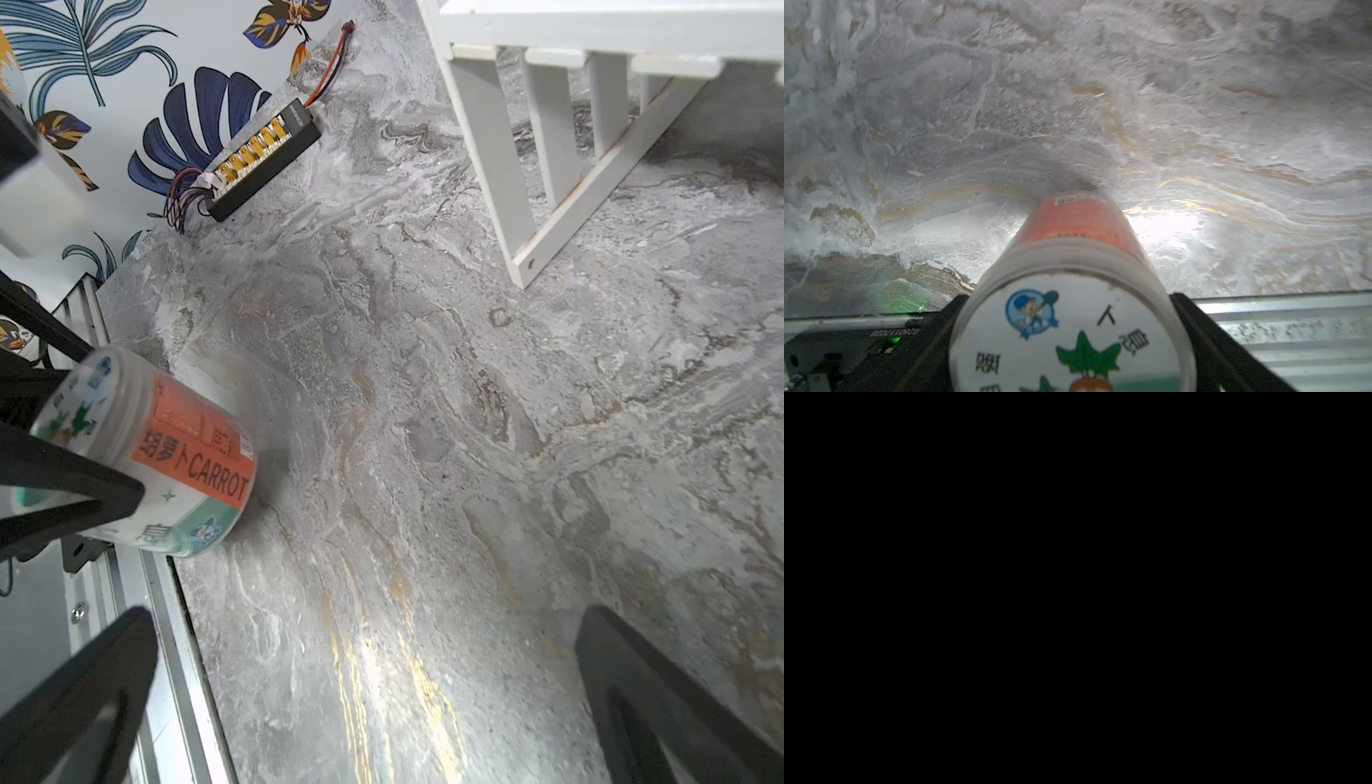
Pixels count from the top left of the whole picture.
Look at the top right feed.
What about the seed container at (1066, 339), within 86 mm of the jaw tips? yes
